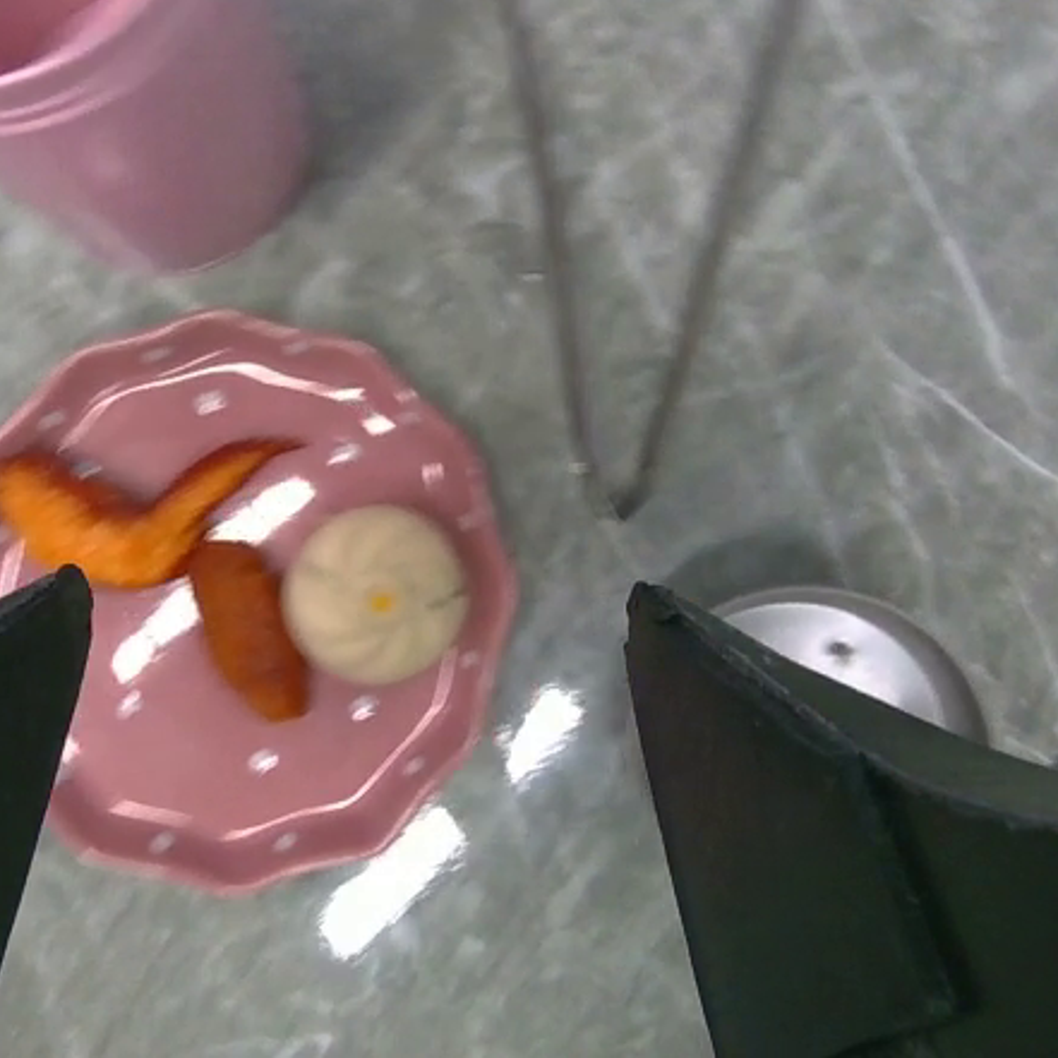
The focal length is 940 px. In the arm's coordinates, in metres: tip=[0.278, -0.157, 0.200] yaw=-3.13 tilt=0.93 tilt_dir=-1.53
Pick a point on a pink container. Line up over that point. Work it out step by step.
Pink container: pixel (89, 51)
Going straight down, the gripper lands at: (392, 567)
Gap right in the image: about -0.058 m
Gap up in the image: about 0.108 m
Image right, in the arm's axes = (cos(yaw), sin(yaw)) = (cos(-3.13), sin(-3.13)) = (-1.000, -0.012)
Image up, in the arm's axes = (-sin(yaw), cos(yaw)) = (0.012, -1.000)
Move = gap right * image right + gap up * image up = -0.058 * (-1.000, -0.012) + 0.108 * (0.012, -1.000) = (0.059, -0.107) m
Target = tip + move = (0.278, -0.157) + (0.059, -0.107) = (0.337, -0.264) m
Length of the move = sqrt(0.059^2 + (-0.107)^2) = 0.122 m
Lined up before the move (within 0.02 m)? 0.122 >= 0.02, so no
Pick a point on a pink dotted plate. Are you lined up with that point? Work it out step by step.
Pink dotted plate: pixel (185, 788)
Going straight down, the gripper lands at: (392, 567)
Gap right in the image: about -0.073 m
Gap up in the image: about -0.080 m
Image right, in the arm's axes = (cos(yaw), sin(yaw)) = (cos(-3.13), sin(-3.13)) = (-1.000, -0.012)
Image up, in the arm's axes = (-sin(yaw), cos(yaw)) = (0.012, -1.000)
Move = gap right * image right + gap up * image up = -0.073 * (-1.000, -0.012) + (-0.080) * (0.012, -1.000) = (0.072, 0.081) m
Target = tip + move = (0.278, -0.157) + (0.072, 0.081) = (0.350, -0.076) m
Length of the move = sqrt(0.072^2 + 0.081^2) = 0.108 m
Lined up (within 0.02 m)? 0.108 >= 0.02, so no
